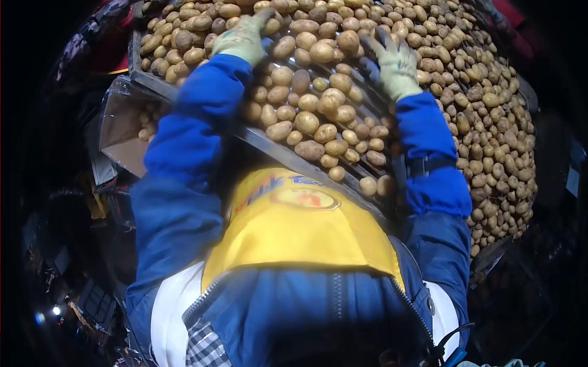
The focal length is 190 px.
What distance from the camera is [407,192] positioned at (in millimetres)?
292

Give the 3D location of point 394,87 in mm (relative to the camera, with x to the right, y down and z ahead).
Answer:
(167, -222, 278)

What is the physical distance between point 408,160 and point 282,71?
0.983 feet

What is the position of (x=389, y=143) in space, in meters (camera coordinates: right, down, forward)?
(0.210, -0.153, 0.430)

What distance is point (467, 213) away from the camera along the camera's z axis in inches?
8.93

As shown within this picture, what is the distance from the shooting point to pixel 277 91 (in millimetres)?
330

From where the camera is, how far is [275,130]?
1.160 ft

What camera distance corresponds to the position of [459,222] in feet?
0.681

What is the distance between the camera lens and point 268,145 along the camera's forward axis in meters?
0.355

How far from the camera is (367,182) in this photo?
44.4 cm

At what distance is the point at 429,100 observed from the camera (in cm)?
25.4

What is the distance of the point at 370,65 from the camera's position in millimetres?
297

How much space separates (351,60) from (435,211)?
36.7 centimetres

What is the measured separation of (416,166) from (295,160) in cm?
23.8

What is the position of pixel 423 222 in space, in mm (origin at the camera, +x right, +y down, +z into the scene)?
(166, 26, 229)
